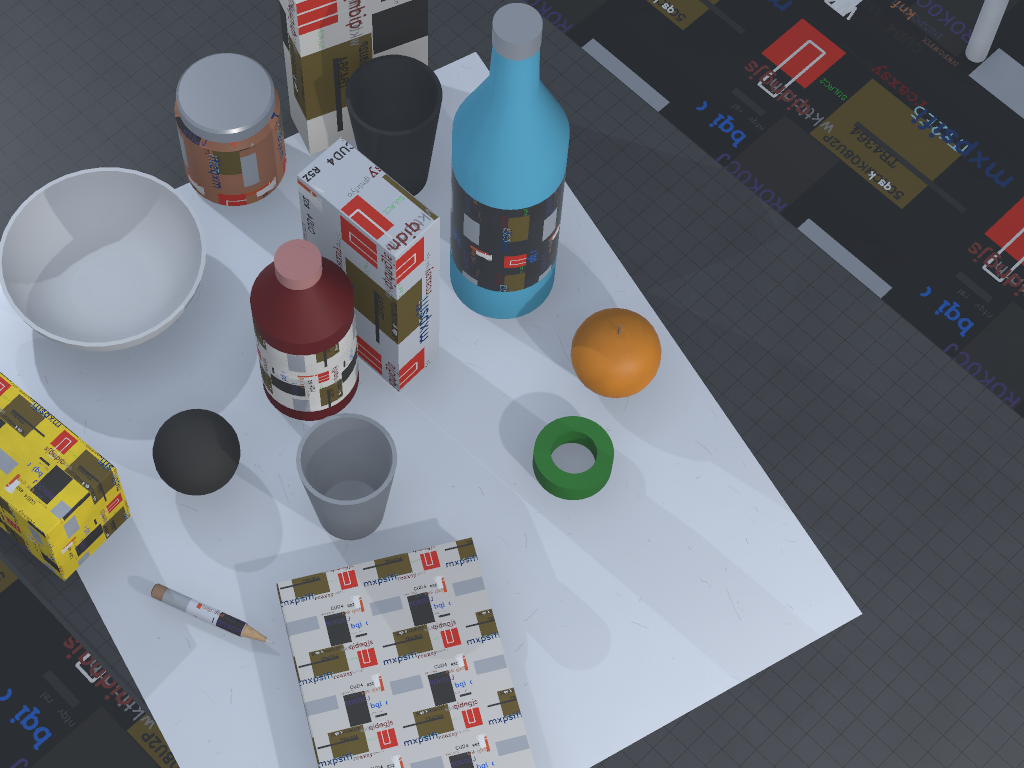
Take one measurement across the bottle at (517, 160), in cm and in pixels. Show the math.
Real size ~ 7.4 cm
Opposite edges: (452, 159), (566, 162)
Size in pixels = sqrt((566 - 452)**2 + (162 - 159)**2) = 114 px
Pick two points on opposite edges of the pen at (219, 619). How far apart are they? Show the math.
Real size ~ 8.9 cm
Opposite edges: (152, 589), (273, 643)
Size in pixels = sqrt((273 - 152)**2 + (643 - 589)**2) = 133 px
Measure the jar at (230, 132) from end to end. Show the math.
Real size ~ 11.3 cm
Opposite edges: (219, 53), (241, 204)
Size in pixels = sqrt((241 - 219)**2 + (204 - 53)**2) = 153 px
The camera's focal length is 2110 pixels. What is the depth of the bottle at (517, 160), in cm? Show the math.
Depth = focal length * real size / size in pixels = 2110 * 7.4 / 114 = 137.0 cm
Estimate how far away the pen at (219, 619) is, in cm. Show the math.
Depth = focal length * real size / size in pixels = 2110 * 8.9 / 133 = 141.2 cm
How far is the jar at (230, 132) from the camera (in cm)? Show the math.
Depth = focal length * real size / size in pixels = 2110 * 11.3 / 153 = 155.8 cm
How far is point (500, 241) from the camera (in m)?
1.41
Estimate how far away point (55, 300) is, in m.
1.50
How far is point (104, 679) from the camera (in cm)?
232.4
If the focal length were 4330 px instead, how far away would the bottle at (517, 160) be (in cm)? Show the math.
Depth = focal length * real size / size in pixels = 4330 * 7.4 / 114 = 281.1 cm
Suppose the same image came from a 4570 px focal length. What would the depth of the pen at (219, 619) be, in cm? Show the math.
Depth = focal length * real size / size in pixels = 4570 * 8.9 / 133 = 305.8 cm
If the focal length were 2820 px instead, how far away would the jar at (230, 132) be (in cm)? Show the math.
Depth = focal length * real size / size in pixels = 2820 * 11.3 / 153 = 208.3 cm
